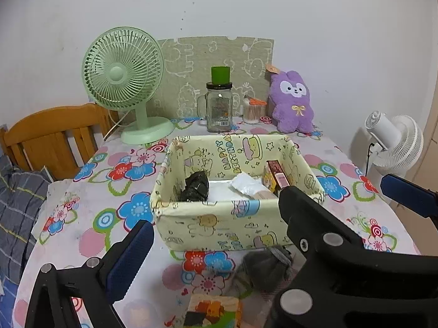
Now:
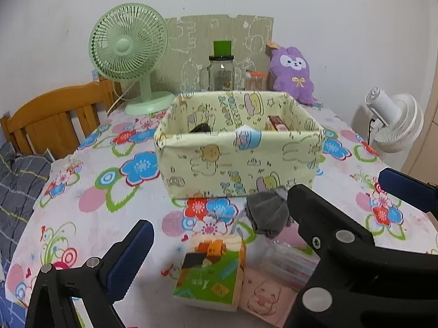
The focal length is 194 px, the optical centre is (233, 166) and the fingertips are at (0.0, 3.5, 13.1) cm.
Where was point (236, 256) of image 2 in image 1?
[233, 316]
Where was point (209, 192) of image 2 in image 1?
[206, 248]
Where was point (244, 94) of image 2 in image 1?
[242, 138]
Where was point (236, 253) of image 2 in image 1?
[233, 313]
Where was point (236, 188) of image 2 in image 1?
[233, 245]
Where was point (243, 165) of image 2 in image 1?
[241, 228]
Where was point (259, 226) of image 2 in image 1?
[255, 286]
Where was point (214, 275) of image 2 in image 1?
out of view
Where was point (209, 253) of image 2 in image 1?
[208, 314]
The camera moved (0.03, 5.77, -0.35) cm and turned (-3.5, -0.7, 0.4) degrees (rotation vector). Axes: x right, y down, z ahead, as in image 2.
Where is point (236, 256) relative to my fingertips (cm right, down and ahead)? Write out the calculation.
In image 1: (233, 316)
Lens distortion: too large to triangulate
Depth by eye ≈ 15.7 cm
Right of the camera ≈ 0.3 cm
Down from the camera ≈ 7.9 cm
From the fingertips = (right, down, depth) - fingertips = (0.3, 7.9, 15.7) - (0.0, 3.5, 13.1) = (0.3, 4.4, 2.6) cm
Between the fingers? no
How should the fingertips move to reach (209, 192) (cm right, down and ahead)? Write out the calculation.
In image 1: (206, 248)
Lens distortion: too large to triangulate
Depth by eye ≈ 23.9 cm
Right of the camera = (x - centre x) × depth / focal length = (209 - 233) × 23.9 / 194 = -3.0 cm
Down from the camera = (y - centre y) × depth / focal length = (192 - 166) × 23.9 / 194 = 3.2 cm
From the fingertips = (right, down, depth) - fingertips = (-3.0, 3.2, 23.9) - (0.0, 3.5, 13.1) = (-3.0, -0.3, 10.8) cm
Between the fingers? no
